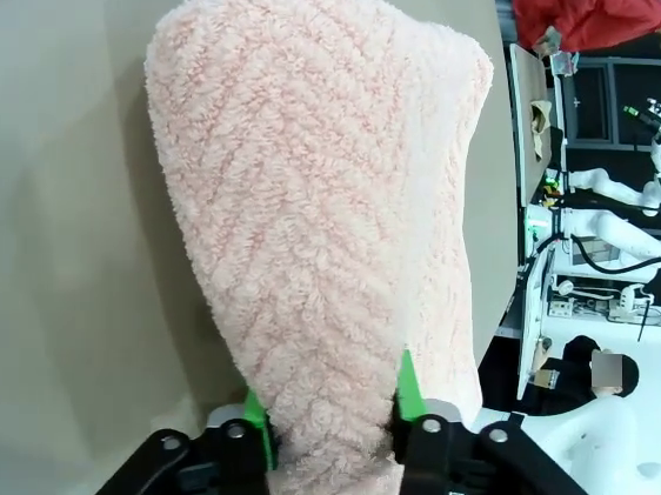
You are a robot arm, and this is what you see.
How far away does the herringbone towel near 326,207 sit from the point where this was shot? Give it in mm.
98mm from the camera.
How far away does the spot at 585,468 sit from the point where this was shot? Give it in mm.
508mm from the camera.
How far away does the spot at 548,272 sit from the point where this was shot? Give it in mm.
1997mm from the camera.
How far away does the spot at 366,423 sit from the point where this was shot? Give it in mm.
110mm from the camera.
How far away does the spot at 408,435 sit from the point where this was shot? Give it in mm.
104mm from the camera.
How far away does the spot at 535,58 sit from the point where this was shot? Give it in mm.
1712mm from the camera.
